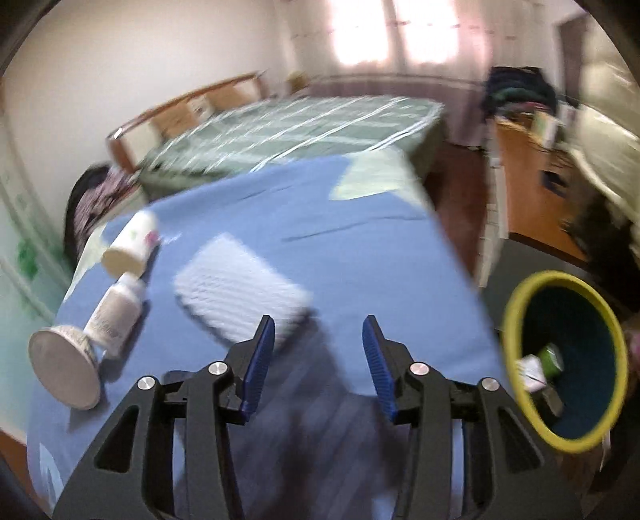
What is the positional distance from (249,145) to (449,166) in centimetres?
183.5

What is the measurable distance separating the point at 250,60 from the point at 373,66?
1523 mm

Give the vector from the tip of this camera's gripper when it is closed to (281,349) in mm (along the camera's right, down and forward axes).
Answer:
(-28, 28, 45)

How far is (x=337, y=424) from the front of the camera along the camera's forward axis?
0.424 ft

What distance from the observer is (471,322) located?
0.534 ft

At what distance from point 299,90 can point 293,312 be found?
370.4cm

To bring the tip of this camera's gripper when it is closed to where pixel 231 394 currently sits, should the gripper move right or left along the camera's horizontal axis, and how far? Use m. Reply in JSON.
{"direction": "left", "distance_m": 0.028}

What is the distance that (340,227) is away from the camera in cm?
25.9

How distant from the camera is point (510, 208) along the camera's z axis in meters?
0.518

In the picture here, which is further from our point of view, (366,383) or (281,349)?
(281,349)

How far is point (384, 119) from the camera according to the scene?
1201 millimetres

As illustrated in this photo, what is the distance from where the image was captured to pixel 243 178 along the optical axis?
1.155 feet

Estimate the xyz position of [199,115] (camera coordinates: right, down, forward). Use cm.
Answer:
(-122.9, -151.9, 200.6)

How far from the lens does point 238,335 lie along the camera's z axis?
172 mm

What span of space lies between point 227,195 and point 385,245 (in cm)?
24.4

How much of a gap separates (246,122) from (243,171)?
125.5cm

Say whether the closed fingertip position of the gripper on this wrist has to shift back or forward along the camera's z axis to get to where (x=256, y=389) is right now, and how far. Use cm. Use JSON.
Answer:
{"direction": "back", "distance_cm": 5.3}

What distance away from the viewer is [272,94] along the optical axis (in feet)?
8.946

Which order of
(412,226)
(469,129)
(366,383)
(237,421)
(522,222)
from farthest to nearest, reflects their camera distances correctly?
(469,129) > (522,222) > (412,226) > (366,383) > (237,421)

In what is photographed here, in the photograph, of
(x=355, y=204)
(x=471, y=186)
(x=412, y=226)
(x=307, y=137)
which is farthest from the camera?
(x=471, y=186)

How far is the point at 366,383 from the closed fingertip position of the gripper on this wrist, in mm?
56

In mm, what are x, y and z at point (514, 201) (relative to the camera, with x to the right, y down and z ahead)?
(584, -180, 538)

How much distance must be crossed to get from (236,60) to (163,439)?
3356 mm

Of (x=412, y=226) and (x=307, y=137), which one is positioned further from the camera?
(x=307, y=137)

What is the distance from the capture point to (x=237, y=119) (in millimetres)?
1951

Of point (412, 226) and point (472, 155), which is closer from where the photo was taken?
point (412, 226)

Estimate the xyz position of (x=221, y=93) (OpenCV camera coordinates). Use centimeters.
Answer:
(-105.0, -184.5, 207.4)
